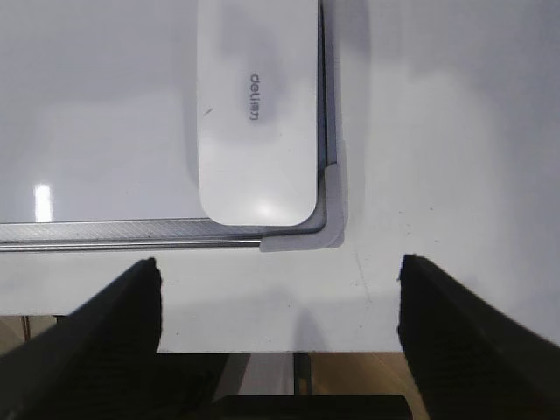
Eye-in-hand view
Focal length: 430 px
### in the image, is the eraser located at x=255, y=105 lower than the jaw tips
no

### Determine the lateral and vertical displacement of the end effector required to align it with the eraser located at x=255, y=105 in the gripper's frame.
9 millimeters to the left, 25 millimeters up

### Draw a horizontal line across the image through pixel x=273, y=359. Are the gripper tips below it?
no

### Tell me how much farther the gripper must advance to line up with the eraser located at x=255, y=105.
115 millimeters

